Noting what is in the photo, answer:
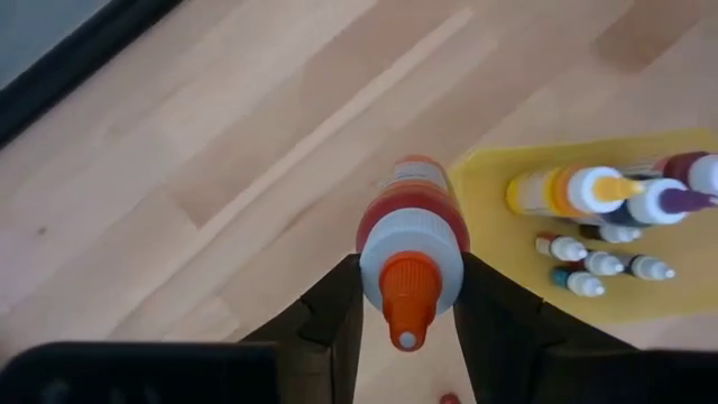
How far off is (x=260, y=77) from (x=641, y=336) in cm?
39.9

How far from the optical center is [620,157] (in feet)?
1.040

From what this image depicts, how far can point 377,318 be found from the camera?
30.3cm

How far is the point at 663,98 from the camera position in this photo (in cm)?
31.9

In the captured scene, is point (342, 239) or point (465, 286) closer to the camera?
point (465, 286)

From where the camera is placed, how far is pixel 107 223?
285mm

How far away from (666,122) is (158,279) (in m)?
0.455

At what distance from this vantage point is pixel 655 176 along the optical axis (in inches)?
9.15

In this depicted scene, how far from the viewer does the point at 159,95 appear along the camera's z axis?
286 mm

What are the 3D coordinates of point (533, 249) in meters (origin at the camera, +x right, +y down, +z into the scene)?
(0.148, 0.038, 0.312)

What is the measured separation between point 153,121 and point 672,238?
0.456 m

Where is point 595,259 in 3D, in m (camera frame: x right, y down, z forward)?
(0.177, 0.041, 0.274)

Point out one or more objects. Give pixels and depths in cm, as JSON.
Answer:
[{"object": "white collar", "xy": [412, 238], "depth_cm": 9.7}, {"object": "orange cap", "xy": [406, 302], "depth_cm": 8.4}]

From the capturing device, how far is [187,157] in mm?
289

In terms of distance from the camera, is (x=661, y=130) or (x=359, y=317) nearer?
(x=359, y=317)

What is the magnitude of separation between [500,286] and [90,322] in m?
0.331

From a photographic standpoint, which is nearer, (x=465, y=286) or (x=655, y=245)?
(x=465, y=286)

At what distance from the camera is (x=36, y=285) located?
0.282 metres
